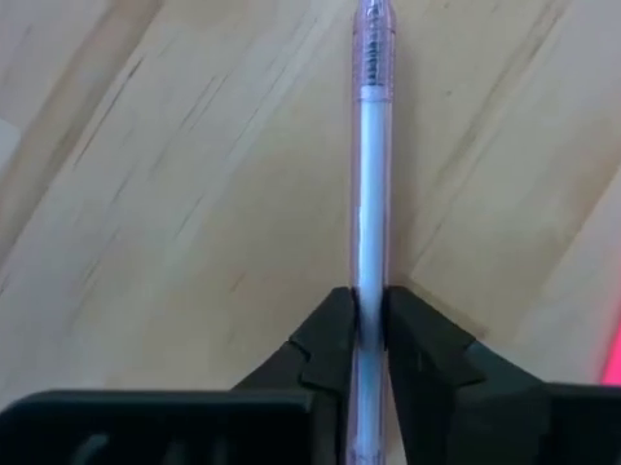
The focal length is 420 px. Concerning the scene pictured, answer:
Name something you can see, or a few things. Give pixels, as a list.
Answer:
- clear pen (370, 194)

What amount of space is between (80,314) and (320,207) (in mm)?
57

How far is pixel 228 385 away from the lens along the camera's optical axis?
0.318 ft

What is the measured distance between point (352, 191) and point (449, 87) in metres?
0.033

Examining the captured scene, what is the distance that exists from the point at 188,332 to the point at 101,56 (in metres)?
0.062

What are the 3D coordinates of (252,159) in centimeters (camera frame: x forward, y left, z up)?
(9.3, 1.3, 1.6)

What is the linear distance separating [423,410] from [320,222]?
44 mm

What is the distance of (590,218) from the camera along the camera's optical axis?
0.099 meters

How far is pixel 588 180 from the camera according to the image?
98 mm

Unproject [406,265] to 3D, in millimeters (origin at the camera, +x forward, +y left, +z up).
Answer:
(97, -23, -8)

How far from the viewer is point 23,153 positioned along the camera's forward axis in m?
0.090

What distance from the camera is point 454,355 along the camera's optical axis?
0.224ft

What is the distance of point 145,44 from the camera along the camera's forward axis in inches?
3.54

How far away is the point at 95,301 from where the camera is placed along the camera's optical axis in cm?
9.4

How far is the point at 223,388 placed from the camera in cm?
9.7
